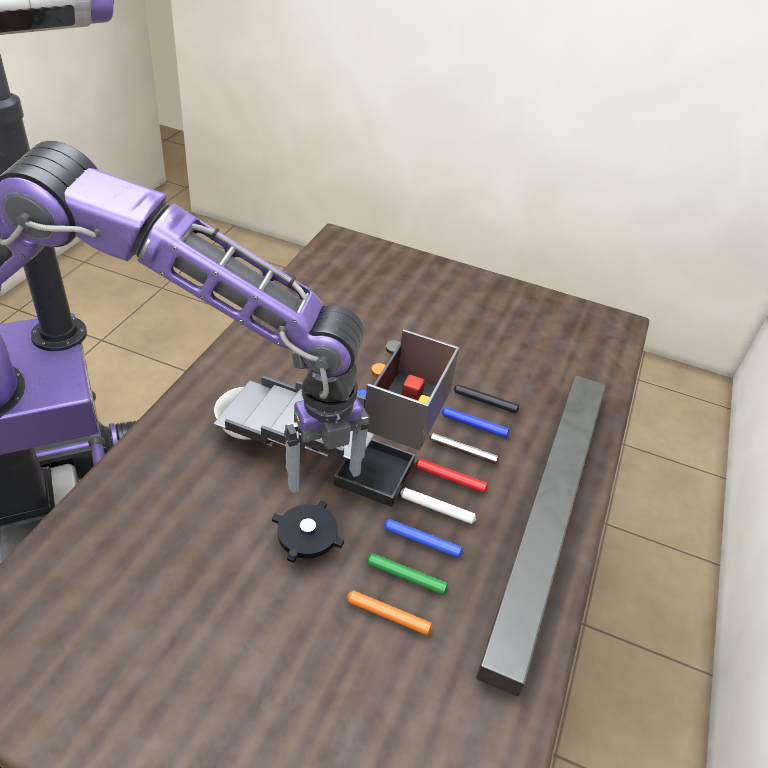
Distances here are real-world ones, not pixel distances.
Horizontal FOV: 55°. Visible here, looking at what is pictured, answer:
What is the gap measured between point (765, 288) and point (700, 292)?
204mm

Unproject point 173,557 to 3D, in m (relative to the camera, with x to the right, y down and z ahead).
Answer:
(-0.309, 0.255, 1.079)

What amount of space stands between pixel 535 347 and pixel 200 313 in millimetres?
1594

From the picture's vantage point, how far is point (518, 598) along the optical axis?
3.395ft

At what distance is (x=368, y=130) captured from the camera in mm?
2698

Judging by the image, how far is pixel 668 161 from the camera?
7.751ft

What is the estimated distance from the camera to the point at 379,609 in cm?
102.9

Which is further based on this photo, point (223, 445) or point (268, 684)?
point (223, 445)

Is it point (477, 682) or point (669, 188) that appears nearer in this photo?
point (477, 682)

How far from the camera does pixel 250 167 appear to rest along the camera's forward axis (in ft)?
9.84

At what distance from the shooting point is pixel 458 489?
1223mm

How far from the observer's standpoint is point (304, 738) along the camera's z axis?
0.91 meters

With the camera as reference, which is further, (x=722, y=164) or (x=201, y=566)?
(x=722, y=164)

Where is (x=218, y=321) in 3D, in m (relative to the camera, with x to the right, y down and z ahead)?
(-0.614, -0.232, 2.723)

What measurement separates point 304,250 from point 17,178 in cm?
97.2

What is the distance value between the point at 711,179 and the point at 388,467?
5.626 feet

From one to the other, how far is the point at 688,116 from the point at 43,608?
7.207ft

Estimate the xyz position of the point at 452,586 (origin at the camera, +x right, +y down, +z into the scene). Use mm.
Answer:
(101, 300, 1085)

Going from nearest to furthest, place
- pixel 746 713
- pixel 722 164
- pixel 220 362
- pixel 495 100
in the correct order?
pixel 220 362 < pixel 746 713 < pixel 722 164 < pixel 495 100

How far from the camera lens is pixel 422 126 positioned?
2.61 meters

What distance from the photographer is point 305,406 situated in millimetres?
923

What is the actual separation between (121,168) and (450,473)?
249.5 cm

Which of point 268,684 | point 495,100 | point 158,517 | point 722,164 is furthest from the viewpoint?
point 495,100
